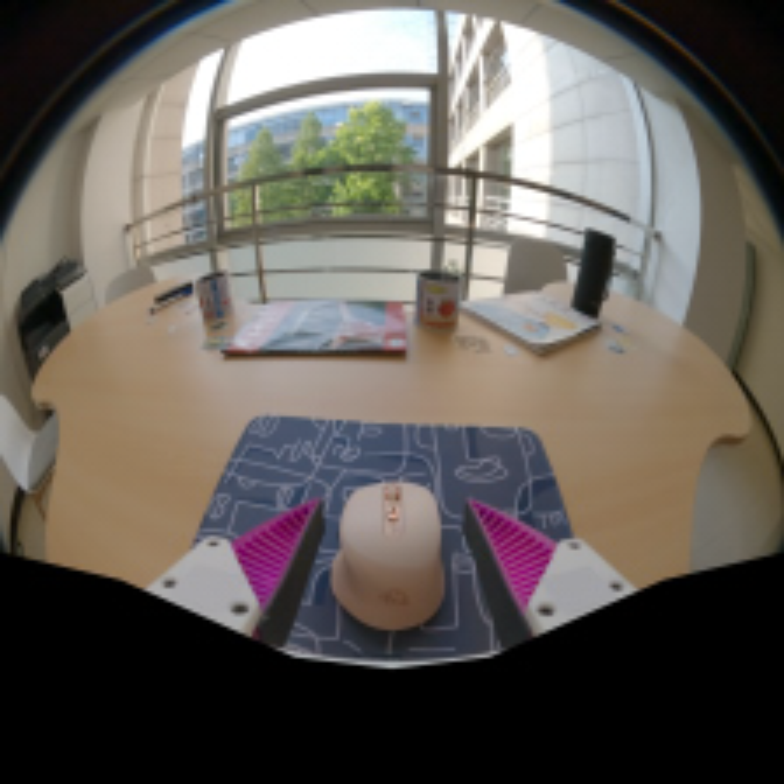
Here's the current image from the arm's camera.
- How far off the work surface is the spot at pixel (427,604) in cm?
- 2.5 cm
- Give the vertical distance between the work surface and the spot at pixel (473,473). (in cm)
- 0.0 cm
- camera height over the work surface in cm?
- 21.3 cm
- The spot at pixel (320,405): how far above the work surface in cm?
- 0.0 cm
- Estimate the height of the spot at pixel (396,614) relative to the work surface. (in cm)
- 2.7 cm
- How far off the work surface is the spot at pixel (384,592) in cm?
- 4.0 cm
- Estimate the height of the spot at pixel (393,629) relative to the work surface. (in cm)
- 1.7 cm
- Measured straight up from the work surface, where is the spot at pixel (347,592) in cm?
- 2.4 cm
